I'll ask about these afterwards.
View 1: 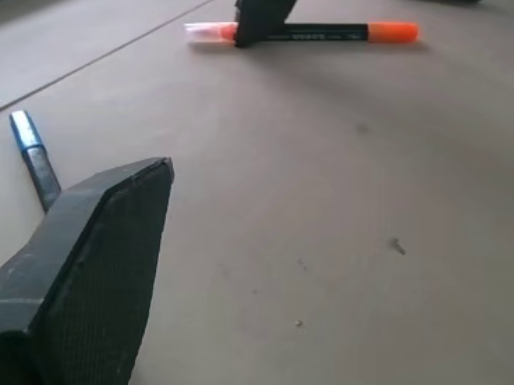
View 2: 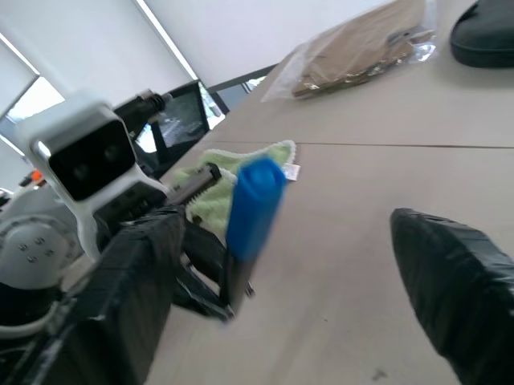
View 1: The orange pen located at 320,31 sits 322 millimeters from the camera.
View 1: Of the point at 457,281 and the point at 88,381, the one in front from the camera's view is the point at 88,381.
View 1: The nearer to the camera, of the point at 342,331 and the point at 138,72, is the point at 342,331.
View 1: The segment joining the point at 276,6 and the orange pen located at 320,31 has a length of 35 millimeters.
